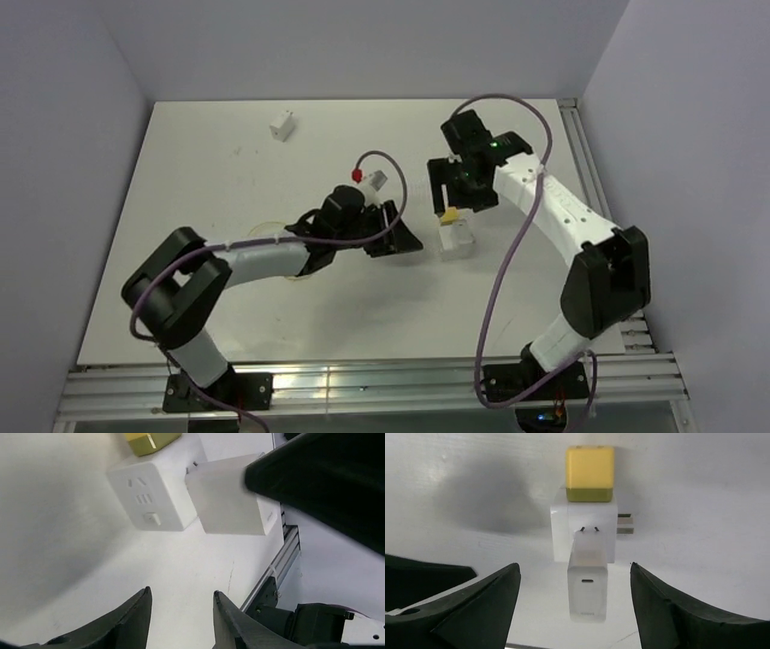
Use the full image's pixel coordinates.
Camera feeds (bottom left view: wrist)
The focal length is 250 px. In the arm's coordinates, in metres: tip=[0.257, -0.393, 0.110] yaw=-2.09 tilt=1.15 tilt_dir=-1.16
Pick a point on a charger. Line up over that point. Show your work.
Charger: pixel (231, 499)
Spot straight below the gripper: (93, 582)
Offset right in the image ≈ 0.050 m
Offset up in the image ≈ 0.064 m
Image right, in the arm's axes = (cos(yaw), sin(yaw)) = (cos(-2.09), sin(-2.09)) = (-0.496, -0.868)
Image up, in the arm's axes = (-sin(yaw), cos(yaw)) = (0.868, -0.496)
Move = offset right × image right + offset up × image up = 0.050 × (-0.496, -0.868) + 0.064 × (0.868, -0.496) = (0.031, -0.075) m
New position = tip + move = (0.257, -0.393) + (0.031, -0.075) = (0.288, -0.468) m
Length of the move = √(0.031² + (-0.075)²) = 0.081 m
Already lined up (within 0.02 m)? 0.081 ≥ 0.02, so no
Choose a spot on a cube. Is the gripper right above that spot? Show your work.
Cube: pixel (158, 495)
Spot straight below the gripper: (93, 582)
Offset right in the image ≈ 0.023 m
Offset up in the image ≈ 0.067 m
Image right, in the arm's axes = (cos(yaw), sin(yaw)) = (cos(-2.09), sin(-2.09)) = (-0.496, -0.868)
Image up, in the arm's axes = (-sin(yaw), cos(yaw)) = (0.868, -0.496)
Move = offset right × image right + offset up × image up = 0.023 × (-0.496, -0.868) + 0.067 × (0.868, -0.496) = (0.047, -0.053) m
New position = tip + move = (0.257, -0.393) + (0.047, -0.053) = (0.304, -0.446) m
Length of the move = √(0.047² + (-0.053)²) = 0.071 m
Lined up (within 0.02 m)? 0.071 ≥ 0.02, so no
